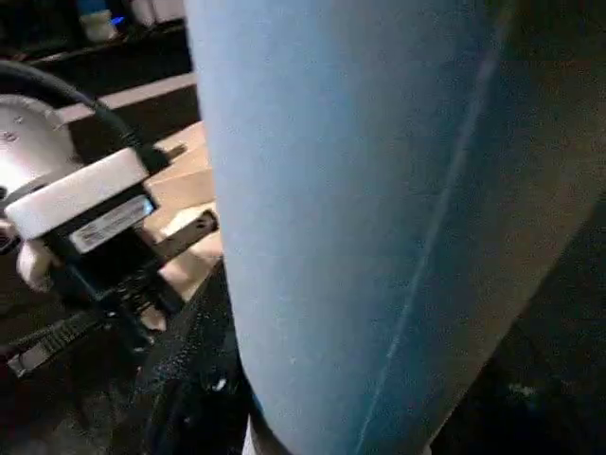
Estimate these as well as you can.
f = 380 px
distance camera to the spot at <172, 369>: 0.07 m
